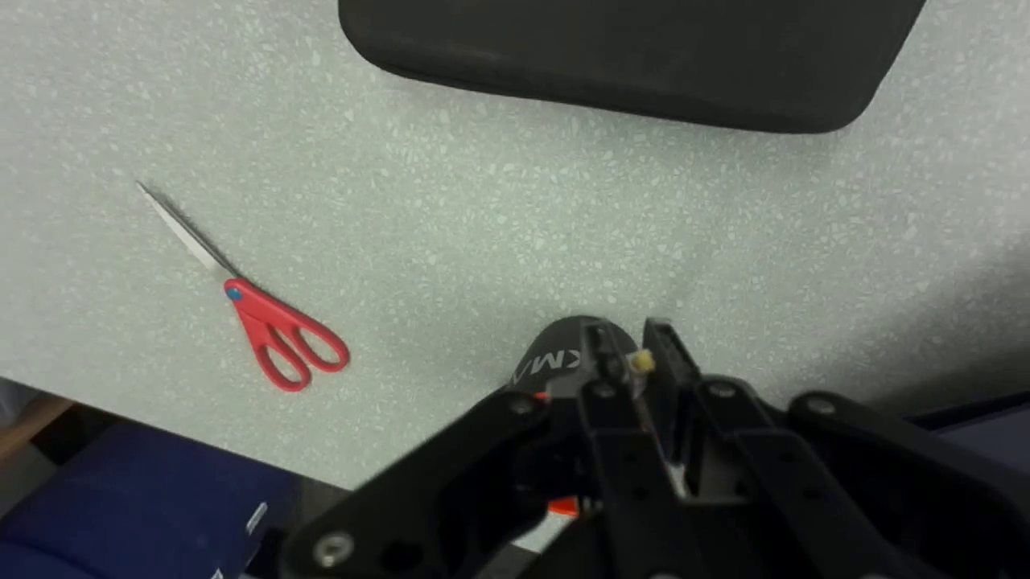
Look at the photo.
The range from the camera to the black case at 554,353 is 31.9 cm.
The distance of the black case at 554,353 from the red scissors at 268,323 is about 21.4 cm.
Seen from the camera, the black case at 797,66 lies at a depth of 23.1 cm.
